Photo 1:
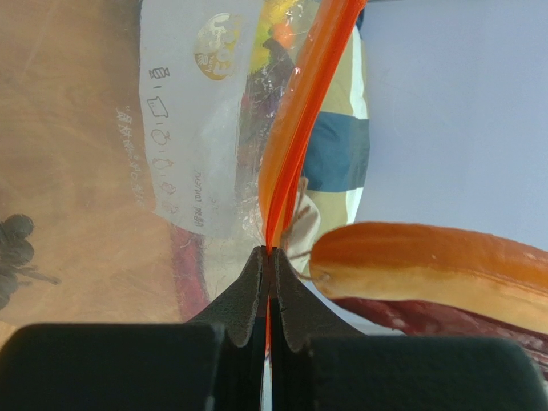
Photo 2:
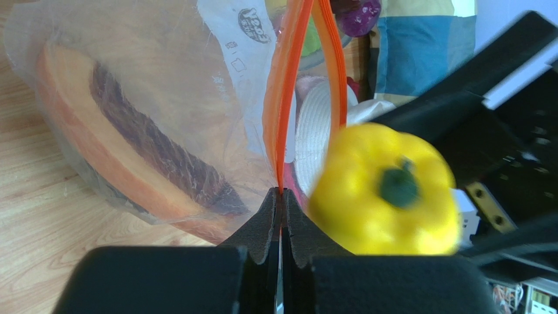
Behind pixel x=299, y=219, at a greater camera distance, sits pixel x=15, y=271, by 0.164 meters.
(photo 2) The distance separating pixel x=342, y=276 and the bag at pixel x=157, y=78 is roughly 0.346 meters.
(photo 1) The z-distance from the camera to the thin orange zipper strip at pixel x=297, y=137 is 0.113 meters.
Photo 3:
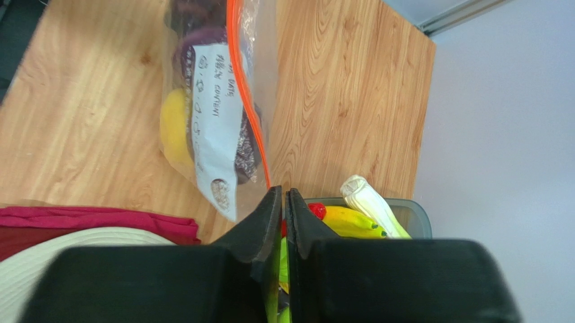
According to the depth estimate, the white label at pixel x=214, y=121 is 0.214 meters from the camera.
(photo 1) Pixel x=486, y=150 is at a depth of 0.851 meters.
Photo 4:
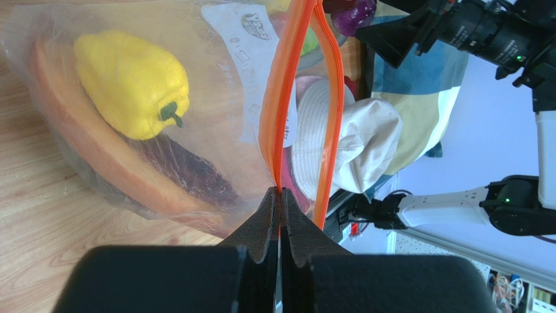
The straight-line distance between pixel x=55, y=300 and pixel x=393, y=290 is 0.393 meters.
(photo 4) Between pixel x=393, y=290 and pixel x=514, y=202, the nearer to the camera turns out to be pixel x=393, y=290.
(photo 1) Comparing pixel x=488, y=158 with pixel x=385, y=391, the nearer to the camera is pixel x=385, y=391.
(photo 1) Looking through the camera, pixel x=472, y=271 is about 0.154 meters away.
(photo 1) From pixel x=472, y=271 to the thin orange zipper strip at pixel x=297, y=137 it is 0.099 meters.
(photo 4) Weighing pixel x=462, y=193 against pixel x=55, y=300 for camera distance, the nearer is pixel x=55, y=300.
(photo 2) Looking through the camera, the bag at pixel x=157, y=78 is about 0.324 meters away.
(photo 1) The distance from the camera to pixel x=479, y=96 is 0.835 meters.
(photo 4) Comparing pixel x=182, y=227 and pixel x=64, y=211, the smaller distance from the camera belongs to pixel x=64, y=211.
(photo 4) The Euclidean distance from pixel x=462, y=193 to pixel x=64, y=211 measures 0.652 meters.
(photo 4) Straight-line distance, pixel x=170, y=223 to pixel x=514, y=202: 0.549 meters.
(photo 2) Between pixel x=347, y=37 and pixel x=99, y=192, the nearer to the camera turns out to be pixel x=99, y=192.
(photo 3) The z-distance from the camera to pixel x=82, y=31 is 0.359 meters.
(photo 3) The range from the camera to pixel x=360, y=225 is 0.381 meters.
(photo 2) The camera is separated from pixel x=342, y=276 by 0.031 meters.
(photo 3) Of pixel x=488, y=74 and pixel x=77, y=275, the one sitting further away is pixel x=488, y=74.
